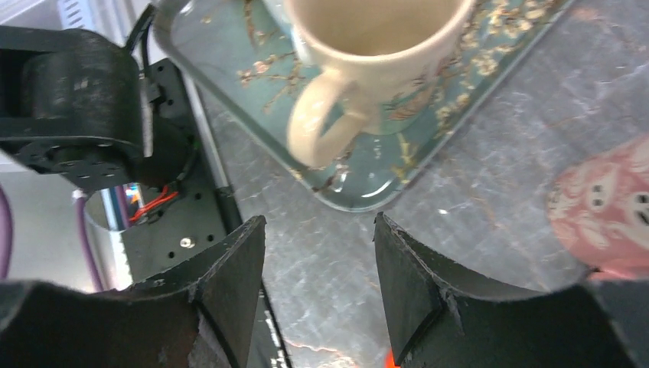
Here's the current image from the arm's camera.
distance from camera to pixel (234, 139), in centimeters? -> About 31.2 cm.
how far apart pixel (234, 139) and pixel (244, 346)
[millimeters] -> About 230 mm.
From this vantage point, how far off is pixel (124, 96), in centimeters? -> About 20.0 cm.
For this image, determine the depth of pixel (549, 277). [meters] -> About 0.243 m.
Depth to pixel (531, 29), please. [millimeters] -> About 271 mm.
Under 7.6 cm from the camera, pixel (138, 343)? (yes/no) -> Yes.
